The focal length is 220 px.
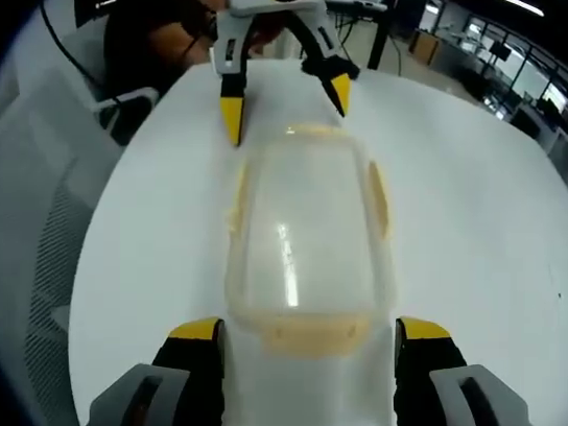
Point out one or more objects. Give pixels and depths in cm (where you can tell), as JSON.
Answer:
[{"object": "container", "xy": [304, 240], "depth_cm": 15.7}, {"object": "chair", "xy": [22, 252]}]

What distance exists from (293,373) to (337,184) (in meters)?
0.151

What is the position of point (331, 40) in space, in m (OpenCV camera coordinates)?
(0.039, -0.164, 0.158)

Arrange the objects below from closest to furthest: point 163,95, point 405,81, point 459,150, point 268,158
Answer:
point 268,158 < point 459,150 < point 405,81 < point 163,95

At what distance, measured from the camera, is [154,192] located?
0.582 feet

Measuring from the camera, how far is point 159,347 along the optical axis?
0.364 ft

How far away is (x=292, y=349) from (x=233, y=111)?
0.197 metres

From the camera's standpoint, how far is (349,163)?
0.202 m

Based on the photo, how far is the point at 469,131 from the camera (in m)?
0.282

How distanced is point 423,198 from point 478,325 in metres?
0.134

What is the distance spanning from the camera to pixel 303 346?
0.386 ft

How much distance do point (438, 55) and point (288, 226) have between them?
15.863 feet

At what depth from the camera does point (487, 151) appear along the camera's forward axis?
0.833 feet

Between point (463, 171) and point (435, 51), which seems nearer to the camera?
point (463, 171)

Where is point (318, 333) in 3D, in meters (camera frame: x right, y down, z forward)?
(0.020, 0.075, 0.121)

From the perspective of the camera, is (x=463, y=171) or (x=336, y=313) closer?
(x=336, y=313)

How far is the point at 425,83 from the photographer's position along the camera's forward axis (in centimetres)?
229.5

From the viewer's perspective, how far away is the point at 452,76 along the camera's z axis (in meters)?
2.817
